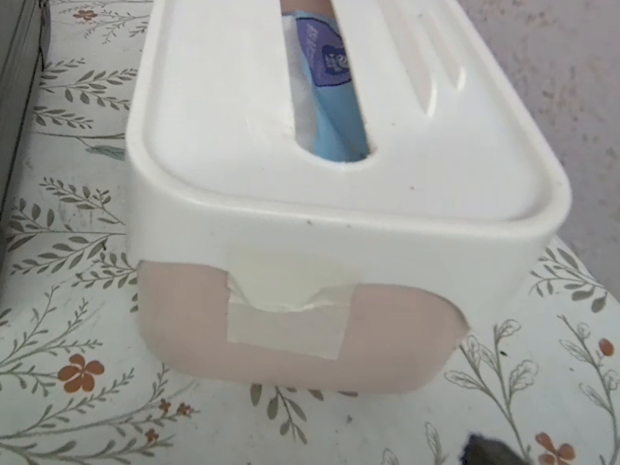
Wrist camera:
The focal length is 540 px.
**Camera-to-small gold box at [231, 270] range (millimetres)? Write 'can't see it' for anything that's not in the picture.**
can't see it

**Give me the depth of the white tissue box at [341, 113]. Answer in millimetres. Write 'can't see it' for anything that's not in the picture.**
189 mm

